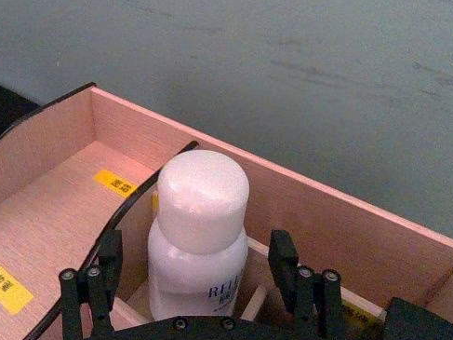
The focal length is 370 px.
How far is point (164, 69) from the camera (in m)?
0.373
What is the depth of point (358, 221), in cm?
20.9
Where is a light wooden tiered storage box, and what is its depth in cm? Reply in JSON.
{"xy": [33, 210], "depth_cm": 26.3}
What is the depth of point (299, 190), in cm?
22.4
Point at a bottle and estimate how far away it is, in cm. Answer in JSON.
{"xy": [196, 237], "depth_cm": 13.7}
